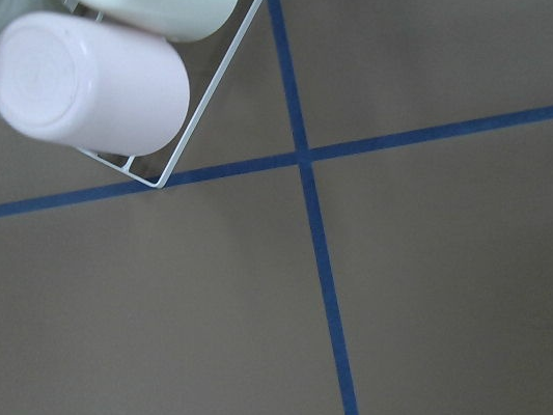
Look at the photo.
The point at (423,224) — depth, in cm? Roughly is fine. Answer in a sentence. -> The point at (423,224) is at a depth of 36 cm.
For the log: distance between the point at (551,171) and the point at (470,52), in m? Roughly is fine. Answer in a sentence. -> The estimated distance from the point at (470,52) to the point at (551,171) is 0.10 m.
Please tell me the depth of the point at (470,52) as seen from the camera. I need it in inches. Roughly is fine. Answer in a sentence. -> The depth of the point at (470,52) is 14 in.
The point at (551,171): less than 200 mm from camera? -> No.
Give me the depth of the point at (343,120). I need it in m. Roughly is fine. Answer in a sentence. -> From where the picture was taken, the point at (343,120) is about 0.36 m away.
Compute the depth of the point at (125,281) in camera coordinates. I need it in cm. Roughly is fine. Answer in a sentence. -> The z-distance from the camera to the point at (125,281) is 36 cm.
